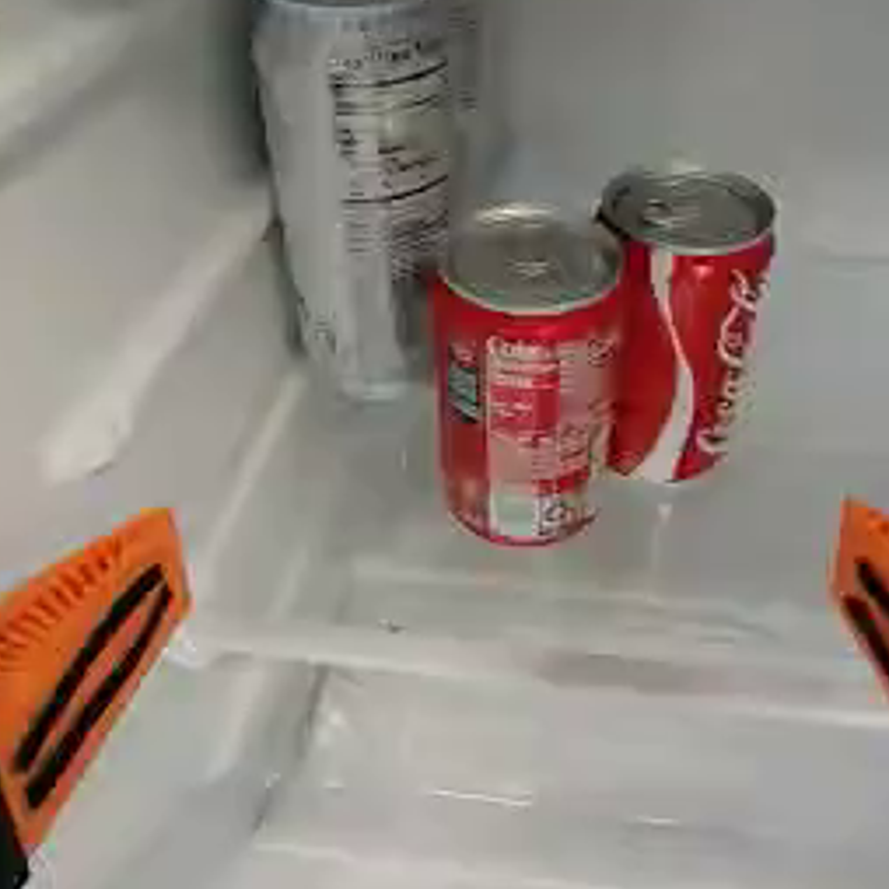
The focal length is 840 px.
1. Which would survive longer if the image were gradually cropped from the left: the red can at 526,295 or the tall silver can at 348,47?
the red can
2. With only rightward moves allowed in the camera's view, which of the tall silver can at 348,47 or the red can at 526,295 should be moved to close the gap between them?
the tall silver can
